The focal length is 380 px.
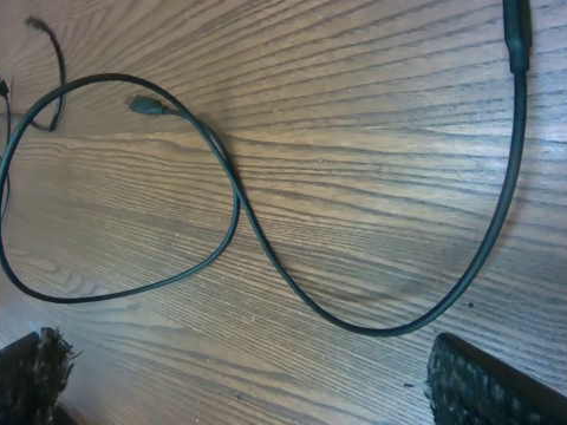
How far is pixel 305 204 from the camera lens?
242 millimetres

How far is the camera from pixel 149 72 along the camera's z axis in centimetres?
32.0

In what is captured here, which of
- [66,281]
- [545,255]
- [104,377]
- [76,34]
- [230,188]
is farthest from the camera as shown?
[66,281]

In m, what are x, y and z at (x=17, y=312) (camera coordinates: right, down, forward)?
(-0.422, 0.158, 0.572)

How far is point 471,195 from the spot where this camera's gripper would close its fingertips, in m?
0.140

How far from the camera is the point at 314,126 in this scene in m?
0.233

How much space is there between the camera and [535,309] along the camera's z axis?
0.177 metres

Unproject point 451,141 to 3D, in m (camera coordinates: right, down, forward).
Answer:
(0.080, -0.034, 0.190)

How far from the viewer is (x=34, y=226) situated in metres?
0.498

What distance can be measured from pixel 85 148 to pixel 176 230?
0.552ft

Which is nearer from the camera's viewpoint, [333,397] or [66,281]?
[333,397]

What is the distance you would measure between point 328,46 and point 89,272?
0.352 meters

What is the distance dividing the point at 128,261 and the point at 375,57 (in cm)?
28.9

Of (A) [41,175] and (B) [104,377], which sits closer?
(B) [104,377]

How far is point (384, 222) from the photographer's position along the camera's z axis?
21.4 centimetres

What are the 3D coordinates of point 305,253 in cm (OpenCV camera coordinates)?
(1.3, 2.6, 24.5)

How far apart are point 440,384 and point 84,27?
0.439 m

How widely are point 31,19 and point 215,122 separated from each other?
359 millimetres

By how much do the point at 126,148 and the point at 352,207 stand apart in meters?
0.233

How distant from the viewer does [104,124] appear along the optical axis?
369 millimetres

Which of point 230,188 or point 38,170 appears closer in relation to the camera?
point 230,188

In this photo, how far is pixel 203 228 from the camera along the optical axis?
11.72 inches

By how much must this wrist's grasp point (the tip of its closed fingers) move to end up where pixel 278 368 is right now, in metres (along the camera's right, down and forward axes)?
(0.004, 0.074, 0.173)

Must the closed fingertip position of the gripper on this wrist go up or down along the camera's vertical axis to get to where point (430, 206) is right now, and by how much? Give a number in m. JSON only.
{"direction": "up", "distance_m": 0.038}

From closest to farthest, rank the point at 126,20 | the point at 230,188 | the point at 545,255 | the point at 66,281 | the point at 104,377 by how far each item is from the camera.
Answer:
the point at 545,255 → the point at 230,188 → the point at 126,20 → the point at 104,377 → the point at 66,281

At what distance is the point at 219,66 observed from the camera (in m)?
0.272

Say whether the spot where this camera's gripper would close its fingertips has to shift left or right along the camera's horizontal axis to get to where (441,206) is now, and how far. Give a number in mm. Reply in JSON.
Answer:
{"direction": "right", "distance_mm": 85}
